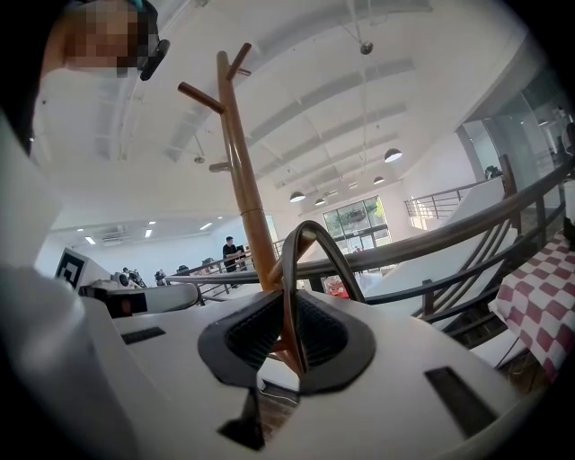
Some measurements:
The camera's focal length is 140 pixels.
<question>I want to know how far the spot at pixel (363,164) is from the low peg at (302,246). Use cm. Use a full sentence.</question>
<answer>Taking depth into account, the spot at pixel (363,164) and the low peg at (302,246) are 620 centimetres apart.</answer>
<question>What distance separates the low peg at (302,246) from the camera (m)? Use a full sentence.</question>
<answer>From the lens, the low peg at (302,246) is about 0.12 metres away.</answer>
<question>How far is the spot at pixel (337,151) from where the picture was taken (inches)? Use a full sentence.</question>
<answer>From the viewpoint of this photo, the spot at pixel (337,151) is 166 inches away.</answer>
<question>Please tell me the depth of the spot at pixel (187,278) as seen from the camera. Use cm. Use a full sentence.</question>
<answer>In camera coordinates, the spot at pixel (187,278) has a depth of 135 centimetres.</answer>
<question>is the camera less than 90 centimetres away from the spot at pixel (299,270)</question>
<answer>Yes</answer>
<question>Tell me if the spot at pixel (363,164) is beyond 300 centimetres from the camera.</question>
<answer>Yes</answer>
